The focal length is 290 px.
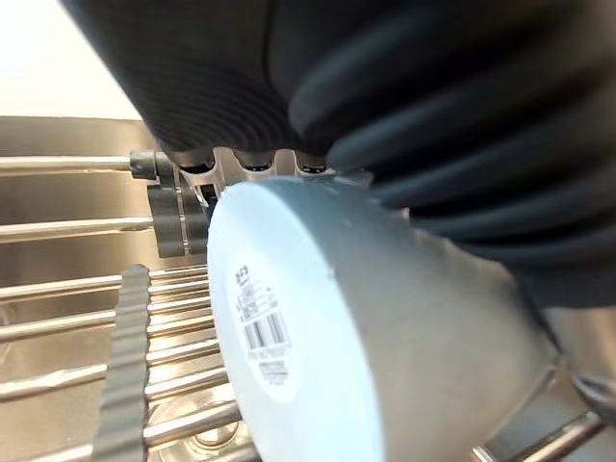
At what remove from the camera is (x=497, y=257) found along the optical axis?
0.202 ft

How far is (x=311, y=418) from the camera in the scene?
0.061 meters

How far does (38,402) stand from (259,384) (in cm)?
11.1

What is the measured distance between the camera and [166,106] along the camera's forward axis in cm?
7.5

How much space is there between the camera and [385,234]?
2.44 inches

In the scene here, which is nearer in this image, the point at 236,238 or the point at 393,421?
the point at 393,421

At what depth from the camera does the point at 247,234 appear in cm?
7.1

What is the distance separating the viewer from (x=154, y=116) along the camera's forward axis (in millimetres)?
79

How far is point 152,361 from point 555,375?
0.098m

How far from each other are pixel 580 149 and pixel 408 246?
3.2 cm

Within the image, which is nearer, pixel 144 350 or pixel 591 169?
pixel 591 169

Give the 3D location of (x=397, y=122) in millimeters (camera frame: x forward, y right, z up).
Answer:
(54, 15, 22)

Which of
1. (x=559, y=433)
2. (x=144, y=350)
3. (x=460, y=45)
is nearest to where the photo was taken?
(x=460, y=45)

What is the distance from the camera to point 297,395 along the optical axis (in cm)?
6.4

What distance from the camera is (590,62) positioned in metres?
0.045

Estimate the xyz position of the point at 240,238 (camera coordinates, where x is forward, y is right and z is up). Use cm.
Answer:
(7.4, -1.9, 0.1)

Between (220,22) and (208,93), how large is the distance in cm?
2.0

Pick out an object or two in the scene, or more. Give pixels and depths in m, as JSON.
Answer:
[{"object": "sticker", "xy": [263, 332], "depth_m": 0.072}]
